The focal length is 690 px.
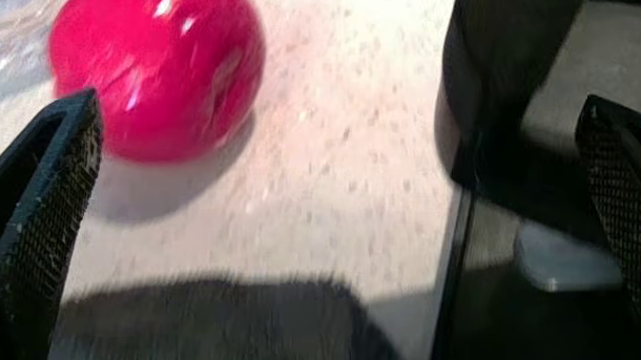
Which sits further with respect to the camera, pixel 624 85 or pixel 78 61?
pixel 624 85

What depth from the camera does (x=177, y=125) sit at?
23.2 centimetres

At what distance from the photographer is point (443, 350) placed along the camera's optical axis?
0.692 feet

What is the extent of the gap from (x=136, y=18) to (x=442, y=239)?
130 millimetres

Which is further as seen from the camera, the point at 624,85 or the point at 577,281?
the point at 624,85

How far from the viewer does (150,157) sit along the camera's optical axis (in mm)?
241

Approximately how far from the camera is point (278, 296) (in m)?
0.202

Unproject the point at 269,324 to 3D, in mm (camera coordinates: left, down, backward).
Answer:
(15, 41, -195)

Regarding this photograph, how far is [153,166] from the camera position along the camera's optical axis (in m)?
0.271

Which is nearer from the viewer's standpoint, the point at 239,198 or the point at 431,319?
the point at 431,319

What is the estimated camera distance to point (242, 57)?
0.244 m

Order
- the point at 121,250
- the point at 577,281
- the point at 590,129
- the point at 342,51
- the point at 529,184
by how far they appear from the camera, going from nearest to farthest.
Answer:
the point at 590,129 → the point at 529,184 → the point at 577,281 → the point at 121,250 → the point at 342,51

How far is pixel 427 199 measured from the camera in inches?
10.00

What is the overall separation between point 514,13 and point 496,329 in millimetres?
124

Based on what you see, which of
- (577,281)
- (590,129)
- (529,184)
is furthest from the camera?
(577,281)

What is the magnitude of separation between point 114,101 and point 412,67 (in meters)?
0.132

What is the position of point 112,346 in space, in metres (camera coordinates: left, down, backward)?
(0.057, 0.046, -0.185)

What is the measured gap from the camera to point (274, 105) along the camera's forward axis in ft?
0.942

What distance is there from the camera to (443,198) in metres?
0.254

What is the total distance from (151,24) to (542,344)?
162 mm

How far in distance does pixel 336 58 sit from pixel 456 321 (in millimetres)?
133

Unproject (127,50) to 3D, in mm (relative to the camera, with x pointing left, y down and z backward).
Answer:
(64, -43, -220)
